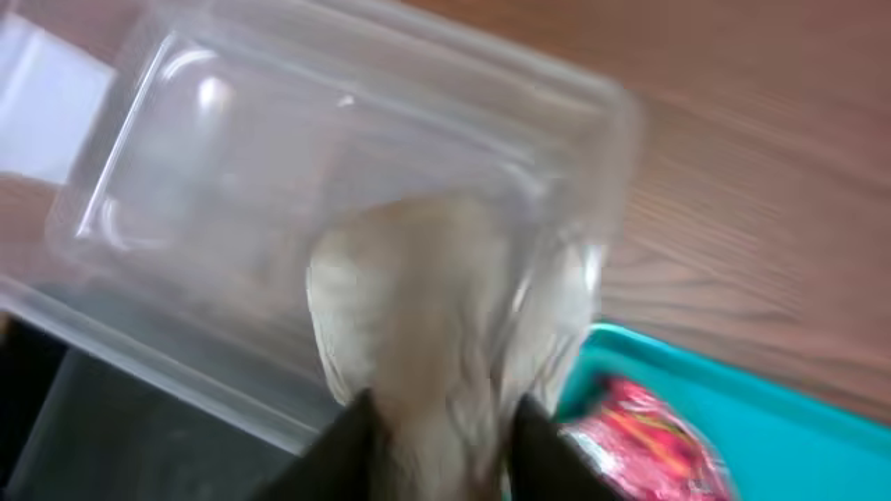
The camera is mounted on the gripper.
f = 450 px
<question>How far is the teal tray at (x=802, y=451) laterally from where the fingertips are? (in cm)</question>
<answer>right by 19.9 cm</answer>
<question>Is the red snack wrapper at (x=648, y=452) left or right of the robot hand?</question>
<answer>right</answer>
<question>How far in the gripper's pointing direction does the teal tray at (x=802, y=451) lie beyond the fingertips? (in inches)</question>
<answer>4.2 in</answer>
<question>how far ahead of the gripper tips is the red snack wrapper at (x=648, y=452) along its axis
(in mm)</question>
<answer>99 mm</answer>
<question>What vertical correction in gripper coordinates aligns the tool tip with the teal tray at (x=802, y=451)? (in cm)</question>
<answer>down by 13.8 cm</answer>
